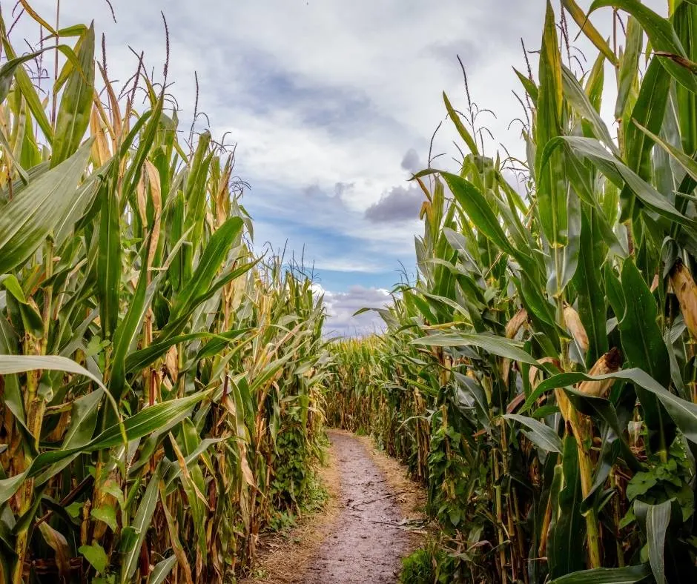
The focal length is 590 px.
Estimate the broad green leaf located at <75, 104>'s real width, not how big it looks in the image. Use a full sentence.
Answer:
Edge to edge, the broad green leaf located at <75, 104> spans 0.3 feet.
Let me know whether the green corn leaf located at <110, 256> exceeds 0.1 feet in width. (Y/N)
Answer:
Y
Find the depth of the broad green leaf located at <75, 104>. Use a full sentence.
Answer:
In camera coordinates, the broad green leaf located at <75, 104> has a depth of 6.5 feet.
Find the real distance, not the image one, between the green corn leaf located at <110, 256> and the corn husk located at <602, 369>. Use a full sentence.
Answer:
The estimated distance from the corn husk located at <602, 369> to the green corn leaf located at <110, 256> is 5.3 feet.
